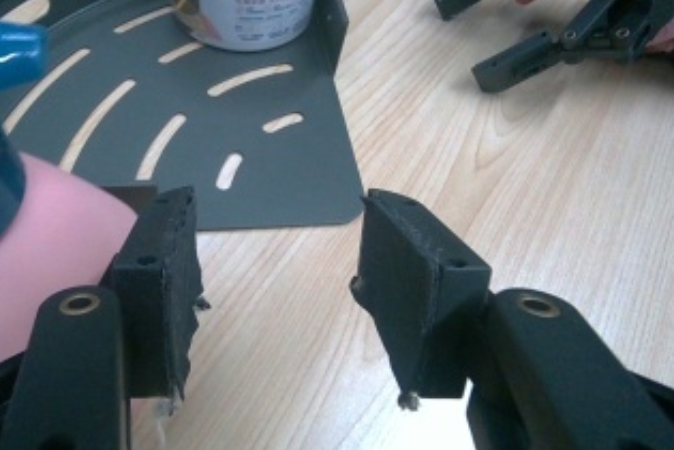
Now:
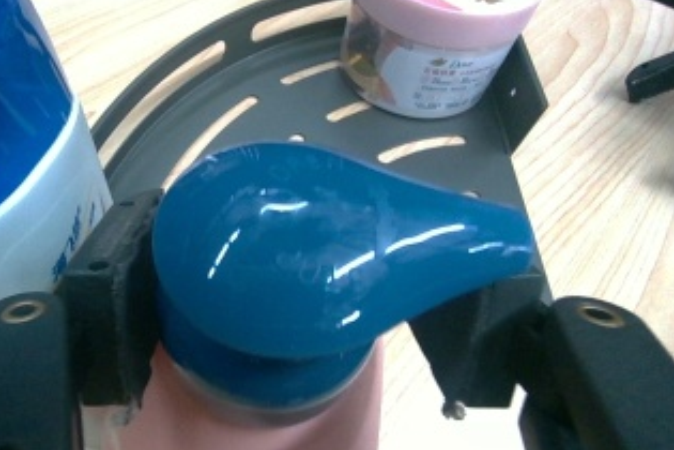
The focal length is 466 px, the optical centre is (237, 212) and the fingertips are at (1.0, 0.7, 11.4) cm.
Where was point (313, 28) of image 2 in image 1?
out of view
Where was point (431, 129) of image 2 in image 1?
[260, 60]
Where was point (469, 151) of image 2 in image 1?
[296, 76]
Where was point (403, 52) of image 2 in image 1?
out of view
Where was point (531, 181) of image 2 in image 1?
[352, 97]
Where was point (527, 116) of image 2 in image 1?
[339, 36]
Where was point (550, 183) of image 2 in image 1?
[370, 97]
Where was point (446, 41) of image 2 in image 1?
out of view
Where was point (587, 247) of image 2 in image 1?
[399, 150]
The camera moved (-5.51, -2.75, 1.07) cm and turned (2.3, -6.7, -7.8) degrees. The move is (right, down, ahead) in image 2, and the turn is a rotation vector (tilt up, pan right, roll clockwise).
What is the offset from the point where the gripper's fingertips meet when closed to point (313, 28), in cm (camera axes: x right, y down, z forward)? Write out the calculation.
Match in image 1: out of view, so can't triangulate
Estimated depth ≈ 31.1 cm
Right of the camera = (x − centre x) × depth ÷ focal length = (313 − 237) × 31.1 ÷ 466 = 5.1 cm
Down from the camera = (y − centre y) × depth ÷ focal length = (28 − 212) × 31.1 ÷ 466 = -12.3 cm
From the fingertips = (right, down, depth) − fingertips = (5.1, -12.3, 31.1) − (1.0, 0.7, 11.4) = (4.1, -13.0, 19.7) cm
Between the fingers? no
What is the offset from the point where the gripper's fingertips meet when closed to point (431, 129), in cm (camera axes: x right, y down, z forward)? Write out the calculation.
Match in image 1: (260, 60)
Lens distortion: small
Corrected for the turn = (260, 60) rotated by (-2.3, 6.7, 7.8) degrees = (334, 87)
Parallax in x = 334 − 431 = -97 px
Pixels from centre = 334 − 237 = 97 px
Depth = (focal length × move right − pixels from centre × move ahead) ÷ parallax = (466 × (-5.51) − 97 × 1.07) ÷ (-97) = (-2567.66 − 103.79) ÷ (-97) = -2671.45 ÷ (-97) = 27.5 cm
Right of the camera = (x − centre x) × depth ÷ focal length = (431 − 237) × 27.5 ÷ 466 = 11.4 cm
Down from the camera = (y − centre y) × depth ÷ focal length = (129 − 212) × 27.5 ÷ 466 = -4.9 cm
From the fingertips = (right, down, depth) − fingertips = (11.4, -4.9, 27.5) − (1.0, 0.7, 11.4) = (10.4, -5.6, 16.1) cm
Between the fingers? no
